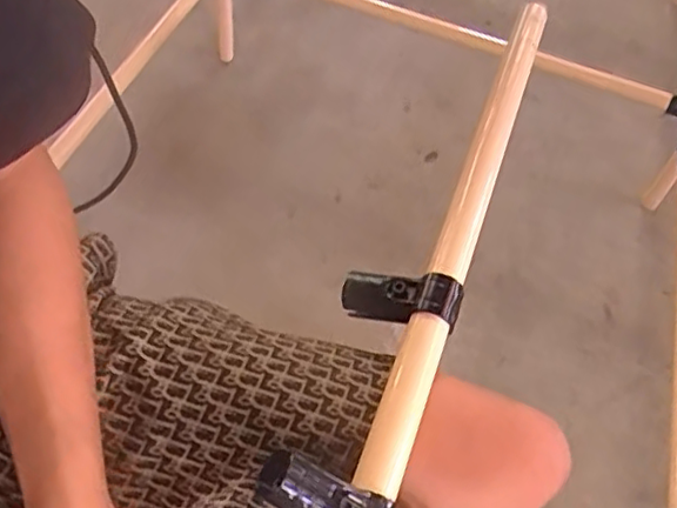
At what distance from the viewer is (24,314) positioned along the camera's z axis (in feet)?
1.280

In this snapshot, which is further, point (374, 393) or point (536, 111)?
point (536, 111)

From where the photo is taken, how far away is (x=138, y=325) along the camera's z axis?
18.97 inches

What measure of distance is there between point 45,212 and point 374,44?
100.4 centimetres

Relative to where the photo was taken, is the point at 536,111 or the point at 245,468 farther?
the point at 536,111

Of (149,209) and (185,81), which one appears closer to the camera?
(149,209)

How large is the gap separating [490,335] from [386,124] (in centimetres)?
46.7

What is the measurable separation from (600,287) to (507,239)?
17.1 cm

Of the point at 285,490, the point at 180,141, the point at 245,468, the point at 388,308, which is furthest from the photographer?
the point at 180,141

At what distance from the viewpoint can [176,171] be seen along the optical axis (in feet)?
3.976

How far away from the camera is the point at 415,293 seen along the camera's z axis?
1.640 feet

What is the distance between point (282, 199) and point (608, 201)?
21.23 inches

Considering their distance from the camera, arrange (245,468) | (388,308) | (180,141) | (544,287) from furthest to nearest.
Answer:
(180,141) > (544,287) > (388,308) > (245,468)

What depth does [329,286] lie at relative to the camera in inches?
43.99

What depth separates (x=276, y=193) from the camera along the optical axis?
1194 mm

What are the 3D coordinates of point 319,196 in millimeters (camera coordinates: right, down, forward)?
(-32, -94, 1185)

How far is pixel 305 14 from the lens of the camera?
132.6 centimetres

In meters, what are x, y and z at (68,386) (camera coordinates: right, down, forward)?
(-0.147, 0.072, 0.392)

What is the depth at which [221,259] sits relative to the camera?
3.726 feet

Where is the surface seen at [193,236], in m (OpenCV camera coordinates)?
(-0.233, -0.027, 1.149)

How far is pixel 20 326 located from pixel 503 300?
2.669 feet

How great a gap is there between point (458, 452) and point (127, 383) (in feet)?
0.694

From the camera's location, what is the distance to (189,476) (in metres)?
0.456
